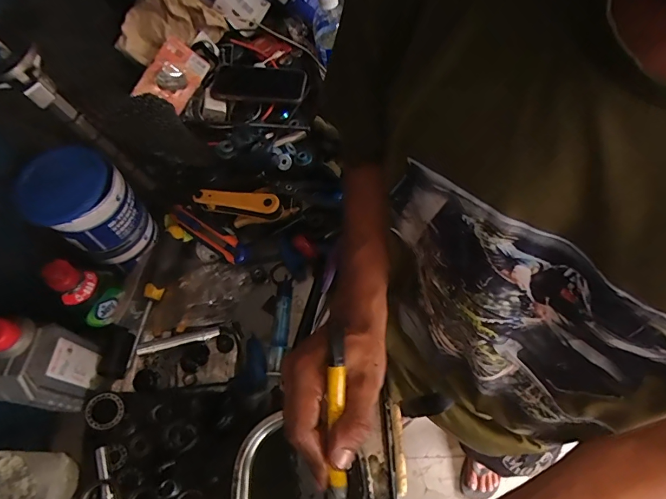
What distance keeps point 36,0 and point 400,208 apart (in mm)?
494

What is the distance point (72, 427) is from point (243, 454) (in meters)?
0.229

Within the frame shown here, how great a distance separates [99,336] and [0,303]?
11.9 centimetres

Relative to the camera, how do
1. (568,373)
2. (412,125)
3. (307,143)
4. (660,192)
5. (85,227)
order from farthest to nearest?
1. (307,143)
2. (85,227)
3. (568,373)
4. (412,125)
5. (660,192)

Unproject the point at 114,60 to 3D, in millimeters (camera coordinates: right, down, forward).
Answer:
(-356, -307, 661)

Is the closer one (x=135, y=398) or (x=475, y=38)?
(x=475, y=38)

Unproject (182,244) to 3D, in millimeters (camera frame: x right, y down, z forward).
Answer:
(-225, -7, 606)

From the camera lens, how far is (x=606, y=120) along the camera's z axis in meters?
0.167

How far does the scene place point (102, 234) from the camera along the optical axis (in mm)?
487

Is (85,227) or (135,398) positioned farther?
(135,398)

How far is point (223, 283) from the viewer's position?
57.9 cm

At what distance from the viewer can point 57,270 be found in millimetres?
449

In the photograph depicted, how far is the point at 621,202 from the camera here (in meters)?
0.180

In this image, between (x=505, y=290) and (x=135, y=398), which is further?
(x=135, y=398)

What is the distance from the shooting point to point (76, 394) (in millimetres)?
480

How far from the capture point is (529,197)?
8.22 inches

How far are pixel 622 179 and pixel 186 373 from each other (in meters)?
0.524

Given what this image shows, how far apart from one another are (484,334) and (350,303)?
119 mm

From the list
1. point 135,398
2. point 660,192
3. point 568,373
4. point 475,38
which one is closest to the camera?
point 660,192

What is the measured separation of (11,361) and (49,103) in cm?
26.4

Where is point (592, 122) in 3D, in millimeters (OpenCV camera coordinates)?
(109, -54, 171)

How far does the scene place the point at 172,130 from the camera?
0.546 meters

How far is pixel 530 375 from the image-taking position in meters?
0.313
